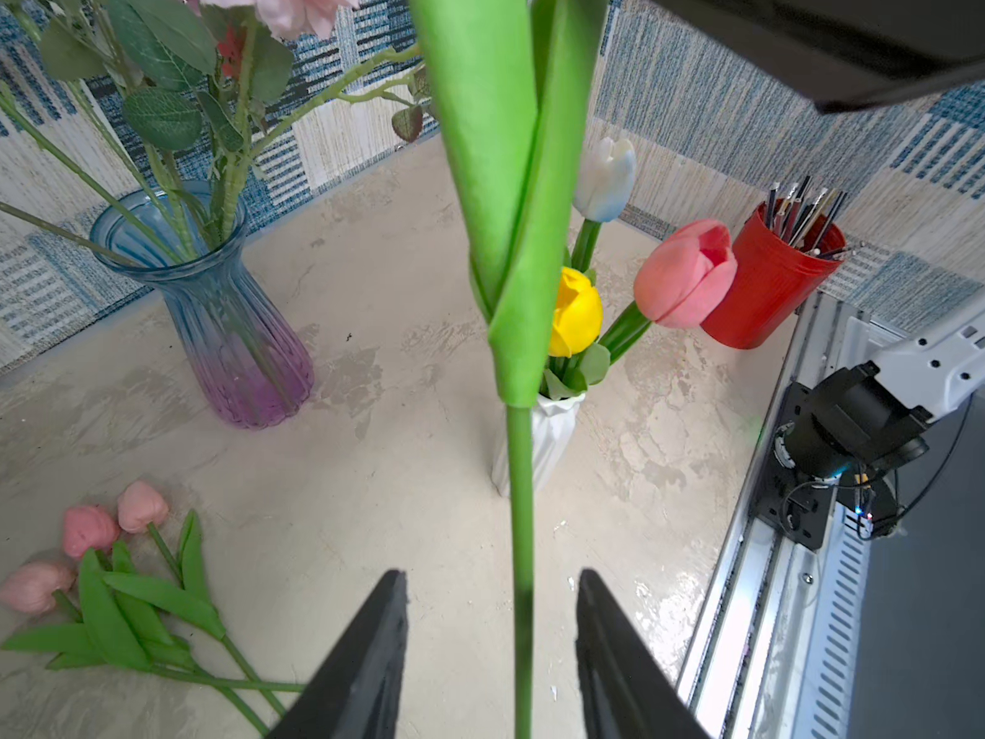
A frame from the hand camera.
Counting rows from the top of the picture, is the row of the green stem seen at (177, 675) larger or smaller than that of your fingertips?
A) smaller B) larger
B) larger
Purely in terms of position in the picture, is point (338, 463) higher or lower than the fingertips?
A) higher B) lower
A) higher
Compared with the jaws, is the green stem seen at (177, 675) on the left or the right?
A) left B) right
A) left
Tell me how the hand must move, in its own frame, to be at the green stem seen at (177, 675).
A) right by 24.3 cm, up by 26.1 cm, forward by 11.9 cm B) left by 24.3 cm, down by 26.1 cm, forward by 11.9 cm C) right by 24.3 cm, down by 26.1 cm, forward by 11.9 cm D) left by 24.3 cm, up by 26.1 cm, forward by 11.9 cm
B) left by 24.3 cm, down by 26.1 cm, forward by 11.9 cm
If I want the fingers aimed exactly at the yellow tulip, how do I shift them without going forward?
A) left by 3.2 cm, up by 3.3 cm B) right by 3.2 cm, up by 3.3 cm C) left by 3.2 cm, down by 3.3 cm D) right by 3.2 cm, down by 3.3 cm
B) right by 3.2 cm, up by 3.3 cm
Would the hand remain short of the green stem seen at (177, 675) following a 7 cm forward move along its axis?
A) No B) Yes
B) Yes
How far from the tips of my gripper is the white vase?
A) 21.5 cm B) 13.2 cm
A) 21.5 cm
